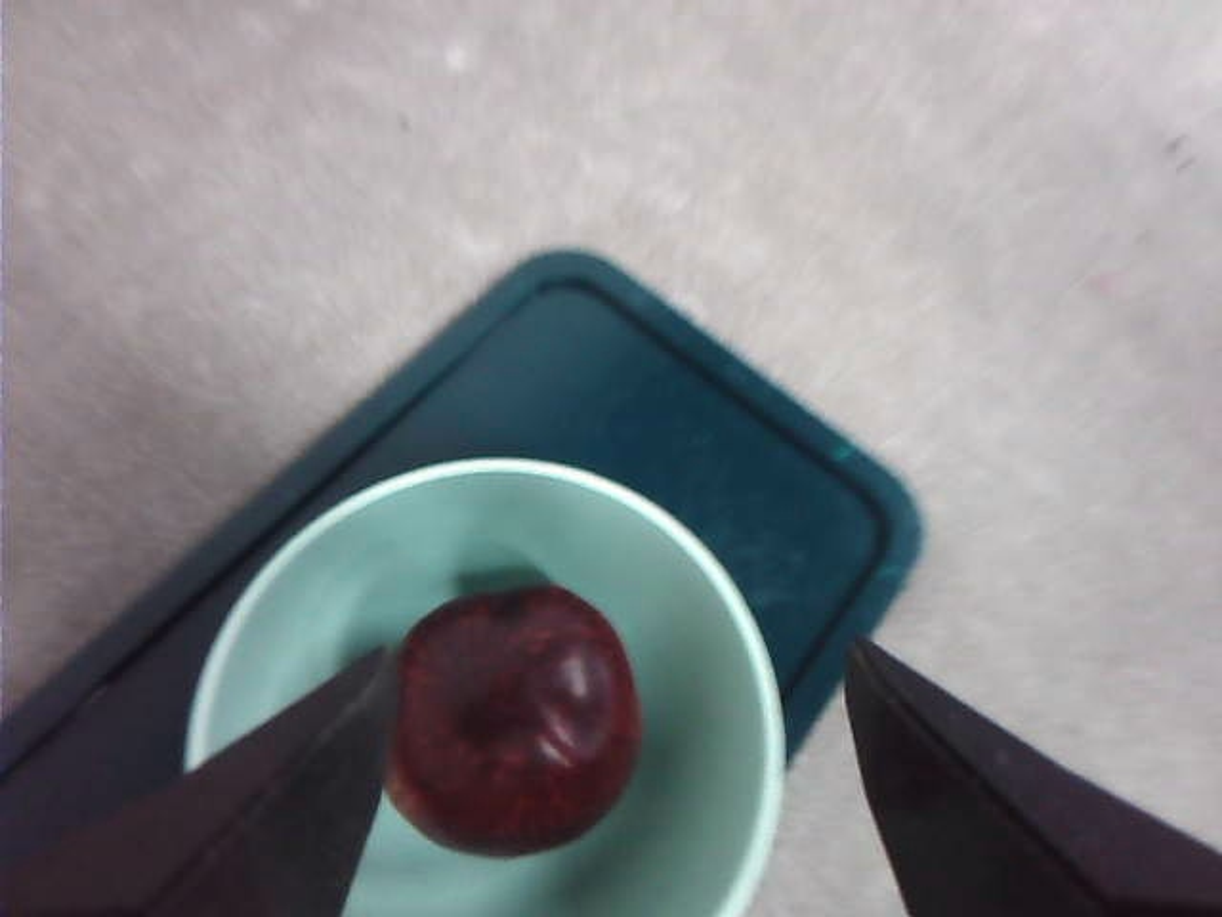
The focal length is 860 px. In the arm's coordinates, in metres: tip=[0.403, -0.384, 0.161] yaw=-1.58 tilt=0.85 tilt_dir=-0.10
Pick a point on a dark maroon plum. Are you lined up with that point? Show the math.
Dark maroon plum: at (512, 717)
Going straight down, the gripper lands at: (598, 758)
Error right in the image ≈ -0.019 m
Error up in the image ≈ 0.007 m
Image right, in the arm's axes = (cos(yaw), sin(yaw)) = (cos(-1.58), sin(-1.58)) = (-0.009, -1.000)
Image up, in the arm's axes = (-sin(yaw), cos(yaw)) = (1.000, -0.009)
Move = error right × image right + error up × image up = -0.019 × (-0.009, -1.000) + 0.007 × (1.000, -0.009) = (0.007, 0.019) m
New position = tip + move = (0.403, -0.384) + (0.007, 0.019) = (0.410, -0.365) m
Distance to move = √(0.007² + 0.019²) = 0.02025 m
Lined up (within 0.02 m)? 0.02025 ≥ 0.02, so no
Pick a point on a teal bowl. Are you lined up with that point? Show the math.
Teal bowl: at (711, 633)
Going straight down, the gripper lands at: (598, 758)
Error right in the image ≈ 0.027 m
Error up in the image ≈ 0.029 m
Image right, in the arm's axes = (cos(yaw), sin(yaw)) = (cos(-1.58), sin(-1.58)) = (-0.009, -1.000)
Image up, in the arm's axes = (-sin(yaw), cos(yaw)) = (1.000, -0.009)
Move = error right × image right + error up × image up = 0.027 × (-0.009, -1.000) + 0.029 × (1.000, -0.009) = (0.029, -0.027) m
New position = tip + move = (0.403, -0.384) + (0.029, -0.027) = (0.432, -0.411) m
Distance to move = √(0.029² + (-0.027)²) = 0.040 m
Lined up (within 0.02 m)? 0.040 ≥ 0.02, so no
